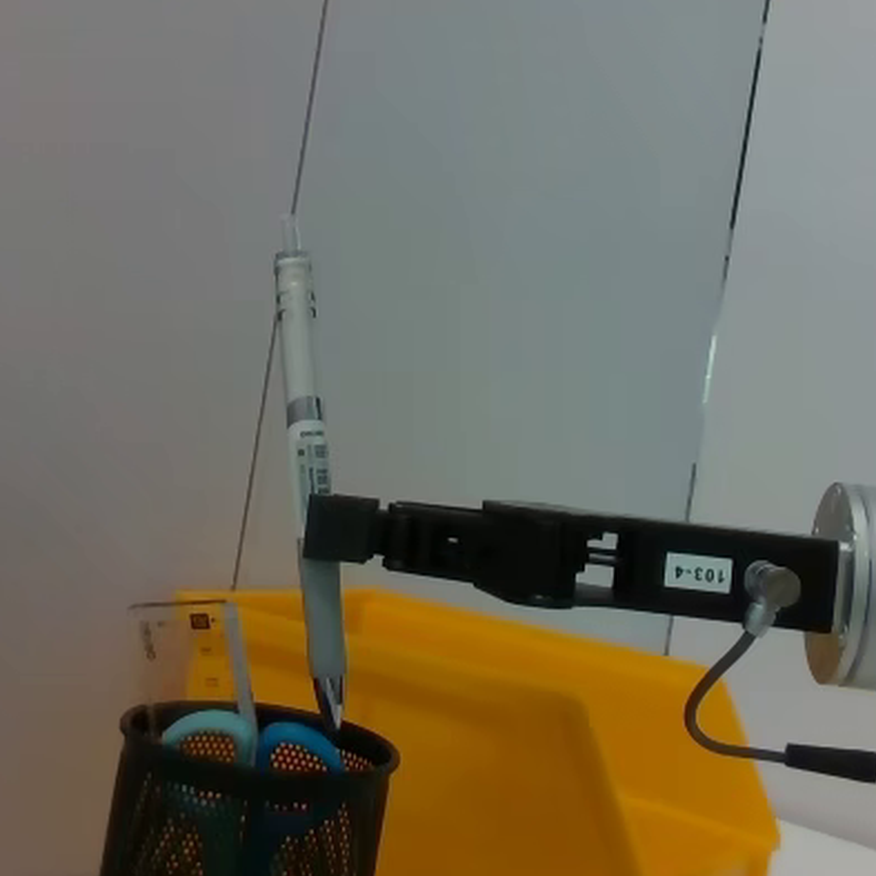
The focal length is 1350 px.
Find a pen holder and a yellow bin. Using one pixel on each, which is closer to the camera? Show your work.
Pen holder: pixel (221, 850), depth ≈ 36.4 cm
Yellow bin: pixel (559, 808), depth ≈ 45.7 cm
Depths: 36.4 < 45.7
Closer: pen holder
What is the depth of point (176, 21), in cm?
53.0
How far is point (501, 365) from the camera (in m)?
0.73
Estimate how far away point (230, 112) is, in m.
0.56
